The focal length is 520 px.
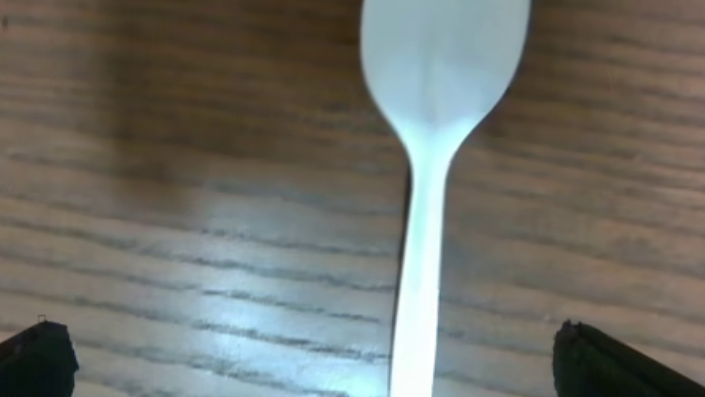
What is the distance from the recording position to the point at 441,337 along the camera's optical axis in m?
0.152

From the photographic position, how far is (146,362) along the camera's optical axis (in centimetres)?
14.9

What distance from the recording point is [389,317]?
15.0 cm

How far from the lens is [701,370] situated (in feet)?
0.525

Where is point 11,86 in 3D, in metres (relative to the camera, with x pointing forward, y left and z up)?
(0.126, 0.090, 0.030)

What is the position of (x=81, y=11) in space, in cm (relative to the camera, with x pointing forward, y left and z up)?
(12.2, 6.9, 4.8)

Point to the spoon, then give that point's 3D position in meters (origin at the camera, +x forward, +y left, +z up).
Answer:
[444, 35], at (0.122, -0.022, 0.039)

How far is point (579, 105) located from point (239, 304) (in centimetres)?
10.6

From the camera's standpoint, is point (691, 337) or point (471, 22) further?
point (691, 337)

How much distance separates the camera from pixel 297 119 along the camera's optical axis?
0.133 meters

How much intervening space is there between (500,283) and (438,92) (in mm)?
58

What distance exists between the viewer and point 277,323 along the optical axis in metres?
0.148

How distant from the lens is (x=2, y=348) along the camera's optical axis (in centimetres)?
7.6

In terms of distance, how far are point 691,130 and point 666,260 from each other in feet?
0.118

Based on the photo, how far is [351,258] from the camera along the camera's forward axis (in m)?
0.144

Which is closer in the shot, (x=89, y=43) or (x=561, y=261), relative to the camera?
(x=89, y=43)

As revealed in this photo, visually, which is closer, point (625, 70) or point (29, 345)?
point (29, 345)

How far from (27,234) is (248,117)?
0.071 m
